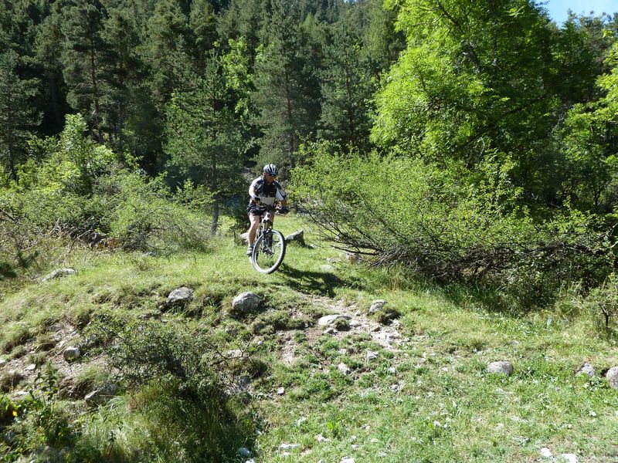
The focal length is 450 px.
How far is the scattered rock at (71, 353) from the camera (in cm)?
440.0
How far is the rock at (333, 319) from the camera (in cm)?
465.0
